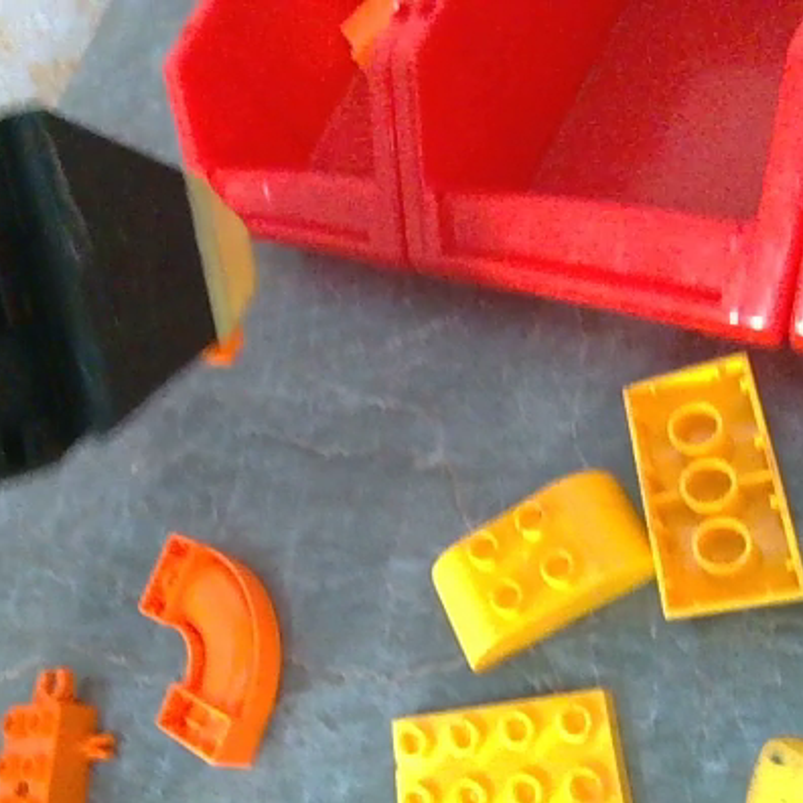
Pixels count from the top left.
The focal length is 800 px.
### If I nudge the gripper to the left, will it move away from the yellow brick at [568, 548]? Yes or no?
Yes.

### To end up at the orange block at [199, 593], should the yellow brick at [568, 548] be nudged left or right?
left

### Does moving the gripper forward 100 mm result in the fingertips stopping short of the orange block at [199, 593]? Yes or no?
Yes.

